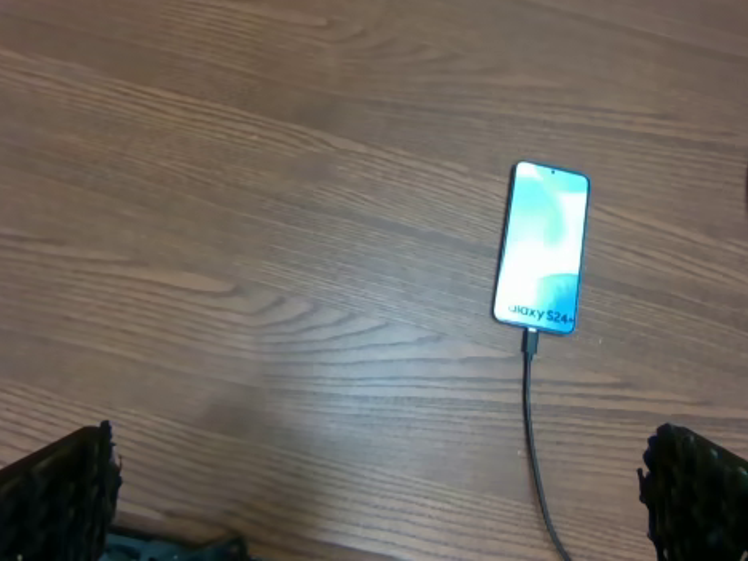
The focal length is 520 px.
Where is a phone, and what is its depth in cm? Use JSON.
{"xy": [547, 206], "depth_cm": 48.6}
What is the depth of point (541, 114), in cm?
51.8
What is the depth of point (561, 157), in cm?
51.0
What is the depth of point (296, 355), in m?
0.440
